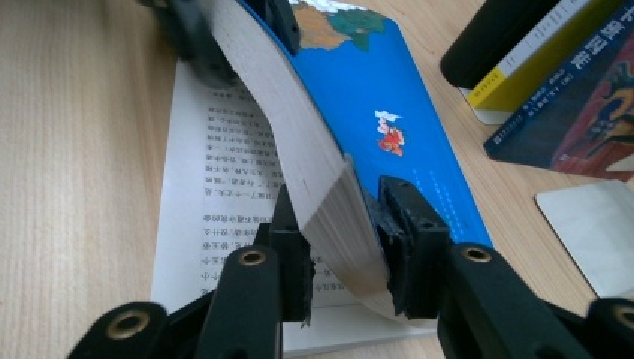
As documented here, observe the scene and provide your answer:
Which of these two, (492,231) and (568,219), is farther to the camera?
(568,219)

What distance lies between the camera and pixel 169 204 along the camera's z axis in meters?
0.162

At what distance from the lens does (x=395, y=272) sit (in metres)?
0.084

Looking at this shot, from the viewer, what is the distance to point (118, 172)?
6.41 inches

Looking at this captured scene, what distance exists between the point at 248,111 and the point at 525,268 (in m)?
0.210

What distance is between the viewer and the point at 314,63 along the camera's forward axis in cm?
21.0

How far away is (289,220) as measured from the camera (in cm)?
8.4

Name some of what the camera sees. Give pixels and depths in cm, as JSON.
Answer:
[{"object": "dark-spined book", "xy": [552, 112], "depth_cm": 23.1}]

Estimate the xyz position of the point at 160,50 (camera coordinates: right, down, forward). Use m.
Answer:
(-0.103, -0.086, 0.215)

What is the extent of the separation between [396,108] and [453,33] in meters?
0.223

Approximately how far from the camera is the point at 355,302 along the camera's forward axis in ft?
0.538

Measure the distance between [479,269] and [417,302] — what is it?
0.021 m

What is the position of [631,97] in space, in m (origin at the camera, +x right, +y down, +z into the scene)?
(0.228, -0.059, 0.235)

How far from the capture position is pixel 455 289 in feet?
0.224

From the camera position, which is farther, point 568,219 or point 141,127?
point 568,219

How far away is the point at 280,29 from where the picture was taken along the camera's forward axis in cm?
15.6

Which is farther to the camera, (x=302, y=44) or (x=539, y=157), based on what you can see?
(x=539, y=157)

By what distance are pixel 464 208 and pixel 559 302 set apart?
103 mm
